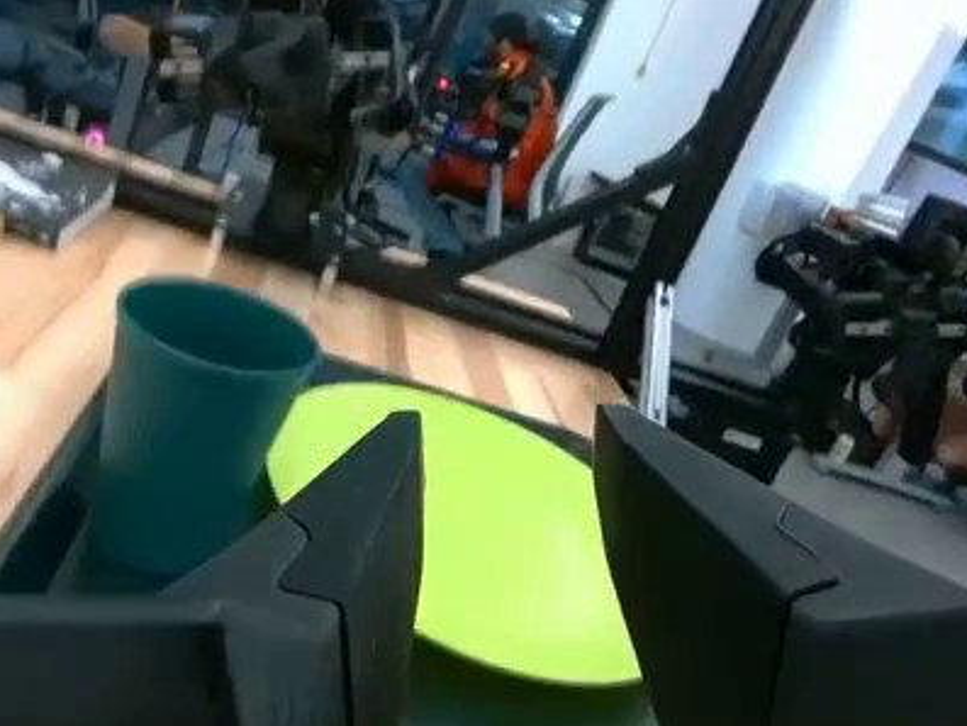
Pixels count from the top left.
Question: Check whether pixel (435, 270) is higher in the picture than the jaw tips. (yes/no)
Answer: Yes.

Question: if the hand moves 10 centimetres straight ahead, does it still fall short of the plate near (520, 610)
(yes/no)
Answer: Yes

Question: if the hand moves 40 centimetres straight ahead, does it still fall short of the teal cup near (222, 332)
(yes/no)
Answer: No

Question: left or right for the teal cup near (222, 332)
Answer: From what I can see, left.

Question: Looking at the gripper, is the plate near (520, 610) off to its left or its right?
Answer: I'd say right.

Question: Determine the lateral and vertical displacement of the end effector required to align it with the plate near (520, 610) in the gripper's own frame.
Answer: Move the gripper 3.2 centimetres right and 22.0 centimetres down.

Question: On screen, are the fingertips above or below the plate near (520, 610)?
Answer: The fingertips appear above the plate near (520, 610) in the frame.

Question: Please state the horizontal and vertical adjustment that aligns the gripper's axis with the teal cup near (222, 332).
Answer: It's 10.3 centimetres left and 7.4 centimetres down.

